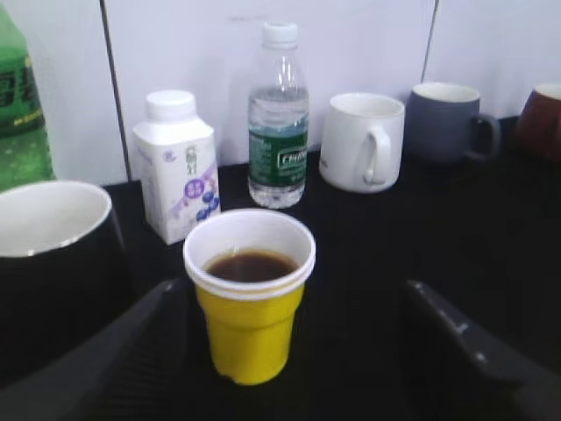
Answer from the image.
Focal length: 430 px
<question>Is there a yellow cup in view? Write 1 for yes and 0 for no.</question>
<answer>1</answer>
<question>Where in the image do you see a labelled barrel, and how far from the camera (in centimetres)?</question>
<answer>labelled barrel not visible</answer>
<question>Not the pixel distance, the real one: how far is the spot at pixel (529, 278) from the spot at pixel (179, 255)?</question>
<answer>about 28.0 cm</answer>
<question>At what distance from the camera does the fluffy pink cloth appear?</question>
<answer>no fluffy pink cloth in view</answer>
